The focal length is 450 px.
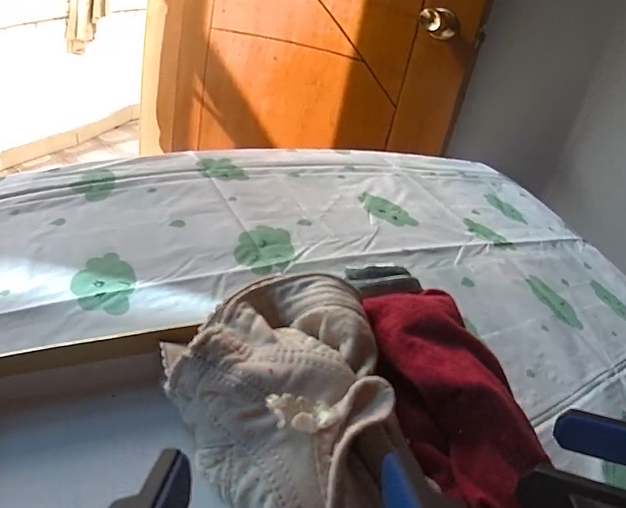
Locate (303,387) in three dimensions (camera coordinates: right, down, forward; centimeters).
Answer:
(-0.3, 4.8, 15.3)

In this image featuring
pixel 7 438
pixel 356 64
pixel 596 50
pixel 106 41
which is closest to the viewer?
pixel 7 438

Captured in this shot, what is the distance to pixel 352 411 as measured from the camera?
145 millimetres

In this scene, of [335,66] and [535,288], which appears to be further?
[335,66]

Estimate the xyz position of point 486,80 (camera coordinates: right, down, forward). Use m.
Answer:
(0.347, -0.365, 0.803)

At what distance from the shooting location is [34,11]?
183.3cm

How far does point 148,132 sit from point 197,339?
1.425 metres

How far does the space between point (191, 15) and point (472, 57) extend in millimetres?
743

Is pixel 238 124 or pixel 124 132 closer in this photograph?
pixel 238 124

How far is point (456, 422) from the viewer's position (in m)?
0.173

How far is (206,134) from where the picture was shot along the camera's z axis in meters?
1.187

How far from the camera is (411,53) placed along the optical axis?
2.638 feet

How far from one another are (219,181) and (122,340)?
25.1 centimetres

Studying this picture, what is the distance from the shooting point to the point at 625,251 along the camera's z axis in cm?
74.2

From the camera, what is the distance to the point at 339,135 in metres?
0.963

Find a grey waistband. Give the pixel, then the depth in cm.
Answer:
(381, 276), 22.3 cm

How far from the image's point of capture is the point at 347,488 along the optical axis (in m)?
0.124

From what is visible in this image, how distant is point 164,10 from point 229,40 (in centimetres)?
32.3
